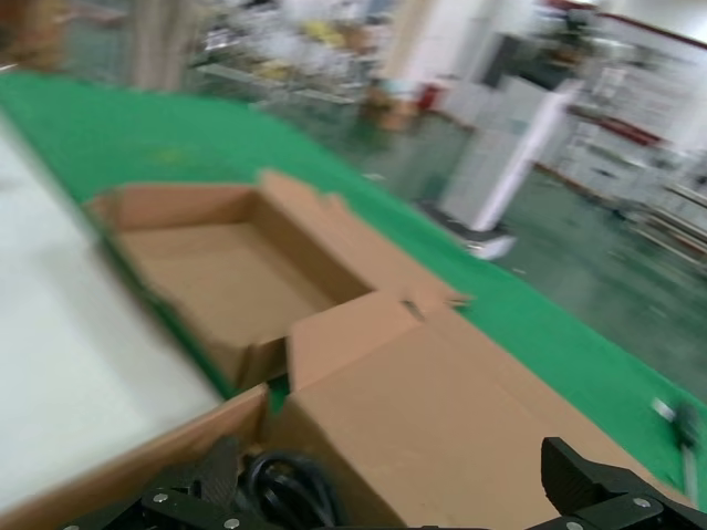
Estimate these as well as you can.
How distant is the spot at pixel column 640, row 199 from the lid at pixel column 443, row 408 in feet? About 20.3 feet
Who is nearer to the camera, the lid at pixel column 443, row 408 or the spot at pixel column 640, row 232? The lid at pixel column 443, row 408
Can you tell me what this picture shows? A blurry, tilted view from a gripper shows open cardboard boxes on a green surface, one with a coiled black cable in it, with a cluttered workshop-like room behind.
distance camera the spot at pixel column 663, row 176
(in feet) About 17.0 feet
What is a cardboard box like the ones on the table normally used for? It is normally used for packing, storing or shipping things.
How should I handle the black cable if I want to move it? Lift it gently by the coiled bundle, without yanking it or letting it snag.
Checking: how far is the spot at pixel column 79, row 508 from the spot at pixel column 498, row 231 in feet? About 9.1 feet
